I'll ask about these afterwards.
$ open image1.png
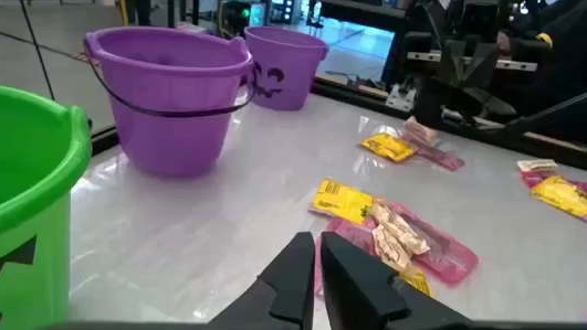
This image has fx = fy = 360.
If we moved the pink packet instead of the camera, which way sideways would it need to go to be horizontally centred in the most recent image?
left

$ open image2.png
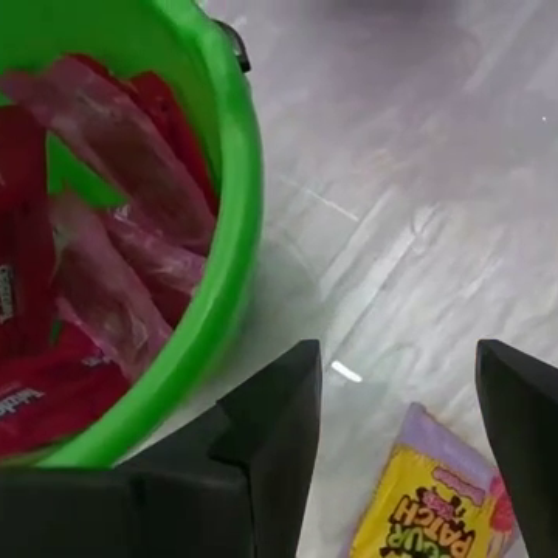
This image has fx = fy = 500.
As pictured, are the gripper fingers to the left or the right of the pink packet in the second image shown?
right

